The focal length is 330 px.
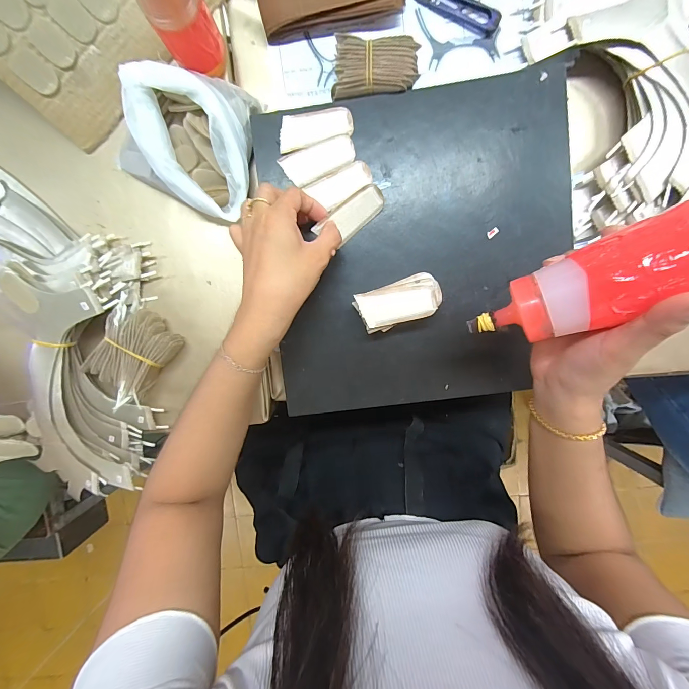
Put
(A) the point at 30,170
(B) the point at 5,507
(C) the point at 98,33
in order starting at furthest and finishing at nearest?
(B) the point at 5,507 → (A) the point at 30,170 → (C) the point at 98,33

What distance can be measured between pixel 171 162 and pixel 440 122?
0.256m

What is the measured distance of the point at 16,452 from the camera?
35.7 cm

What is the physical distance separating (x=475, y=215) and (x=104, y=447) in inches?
17.52

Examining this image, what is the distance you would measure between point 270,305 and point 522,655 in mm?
259

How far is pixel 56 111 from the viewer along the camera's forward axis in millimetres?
315

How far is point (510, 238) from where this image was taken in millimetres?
319

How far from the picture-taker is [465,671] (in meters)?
0.173

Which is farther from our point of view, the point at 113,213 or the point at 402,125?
the point at 113,213

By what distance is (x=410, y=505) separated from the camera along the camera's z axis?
36.7cm

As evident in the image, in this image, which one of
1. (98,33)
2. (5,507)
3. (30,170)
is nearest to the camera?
(98,33)

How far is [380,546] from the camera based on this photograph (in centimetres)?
25.1

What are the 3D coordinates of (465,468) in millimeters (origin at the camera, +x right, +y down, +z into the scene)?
(155, 159, 417)

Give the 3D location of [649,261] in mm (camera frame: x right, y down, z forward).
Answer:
(164, -45, 174)

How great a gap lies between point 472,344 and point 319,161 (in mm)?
235

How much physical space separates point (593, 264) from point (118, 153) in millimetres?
439

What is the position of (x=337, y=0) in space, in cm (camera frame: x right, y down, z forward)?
(-0.7, -32.1, 30.4)

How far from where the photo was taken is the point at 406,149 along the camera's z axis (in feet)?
1.033

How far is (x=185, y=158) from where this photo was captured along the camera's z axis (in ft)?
1.025

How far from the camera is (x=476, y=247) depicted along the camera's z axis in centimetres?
32.1

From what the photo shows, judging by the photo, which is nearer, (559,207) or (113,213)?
(559,207)

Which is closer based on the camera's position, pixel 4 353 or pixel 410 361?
pixel 410 361

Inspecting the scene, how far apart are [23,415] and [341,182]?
1.413 ft
